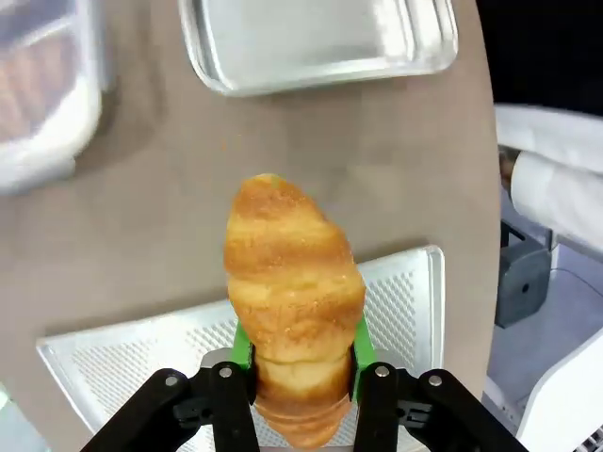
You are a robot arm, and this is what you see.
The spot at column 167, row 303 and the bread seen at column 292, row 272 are 0.206 meters apart.
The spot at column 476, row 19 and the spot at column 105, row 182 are 0.360 meters apart.
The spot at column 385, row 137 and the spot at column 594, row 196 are 0.256 meters apart.
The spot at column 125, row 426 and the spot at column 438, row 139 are 0.298 meters apart.
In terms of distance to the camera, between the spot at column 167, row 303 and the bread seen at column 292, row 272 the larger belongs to the spot at column 167, row 303.
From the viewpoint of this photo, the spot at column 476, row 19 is 0.250 meters away.
